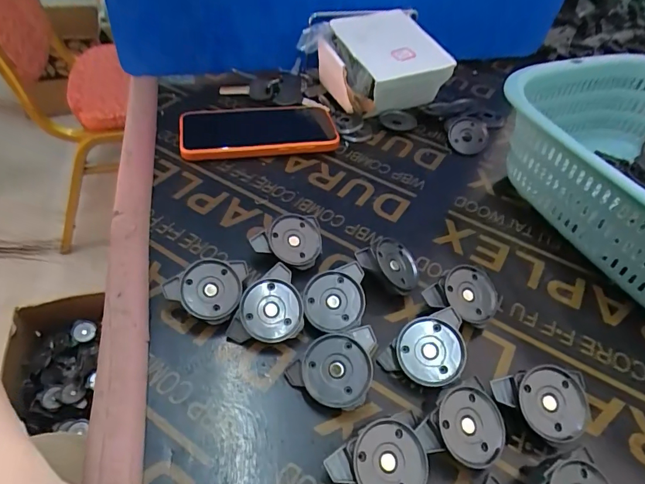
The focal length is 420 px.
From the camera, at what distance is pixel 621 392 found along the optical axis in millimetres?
298

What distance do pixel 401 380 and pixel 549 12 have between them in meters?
0.59

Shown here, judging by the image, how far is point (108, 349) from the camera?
0.861 ft

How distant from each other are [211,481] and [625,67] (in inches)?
20.18

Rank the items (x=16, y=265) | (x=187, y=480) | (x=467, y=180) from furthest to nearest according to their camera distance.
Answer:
(x=16, y=265)
(x=467, y=180)
(x=187, y=480)

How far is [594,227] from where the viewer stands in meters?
0.35

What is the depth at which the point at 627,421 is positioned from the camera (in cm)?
28.5

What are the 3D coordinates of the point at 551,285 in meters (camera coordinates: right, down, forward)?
(0.184, 0.035, 0.357)

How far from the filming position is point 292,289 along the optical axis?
292 millimetres

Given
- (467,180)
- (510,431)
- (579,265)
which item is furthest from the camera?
(467,180)

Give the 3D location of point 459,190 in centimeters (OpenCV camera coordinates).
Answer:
(13.4, -5.1, 42.8)

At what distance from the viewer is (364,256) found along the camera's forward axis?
320 mm

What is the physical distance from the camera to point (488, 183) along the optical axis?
1.493 feet

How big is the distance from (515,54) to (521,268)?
1.457 feet

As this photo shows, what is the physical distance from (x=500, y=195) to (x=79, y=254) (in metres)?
1.25

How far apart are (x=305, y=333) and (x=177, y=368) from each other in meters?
0.09

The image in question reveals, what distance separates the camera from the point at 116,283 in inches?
11.61

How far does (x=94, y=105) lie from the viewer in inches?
40.91

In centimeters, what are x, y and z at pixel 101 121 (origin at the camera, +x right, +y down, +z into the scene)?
(-56.5, -30.9, 103.7)

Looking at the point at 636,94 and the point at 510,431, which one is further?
the point at 636,94

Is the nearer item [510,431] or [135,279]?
[510,431]

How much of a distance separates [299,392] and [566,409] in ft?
0.53
